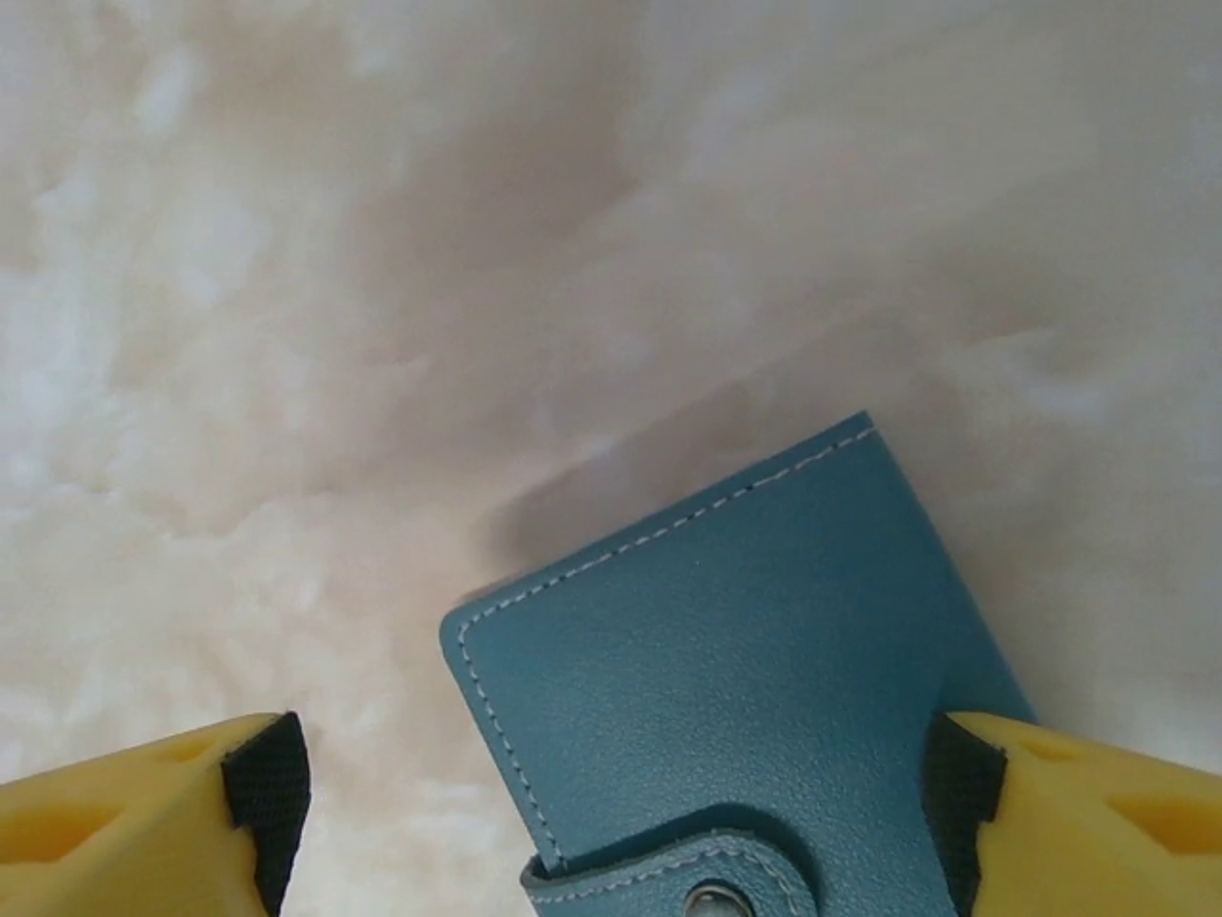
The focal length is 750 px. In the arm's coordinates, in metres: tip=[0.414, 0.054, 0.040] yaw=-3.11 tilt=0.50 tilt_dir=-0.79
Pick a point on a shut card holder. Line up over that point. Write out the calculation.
Shut card holder: at (726, 650)
Where the gripper would land: (647, 711)
Gap right in the picture ≈ 0.010 m
Gap up in the picture ≈ 0.009 m
Picture right, in the arm's axes = (cos(yaw), sin(yaw)) = (cos(-3.11), sin(-3.11)) = (-1.000, -0.032)
Picture up, in the arm's axes = (-sin(yaw), cos(yaw)) = (0.032, -1.000)
Move = gap right × picture right + gap up × picture up = 0.010 × (-1.000, -0.032) + 0.009 × (0.032, -1.000) = (-0.010, -0.009) m
New position = tip + move = (0.414, 0.054) + (-0.010, -0.009) = (0.404, 0.045) m
Length of the move = √((-0.010)² + (-0.009)²) = 0.013 m
Already lined up (within 0.02 m)? 0.013 < 0.02, so yes
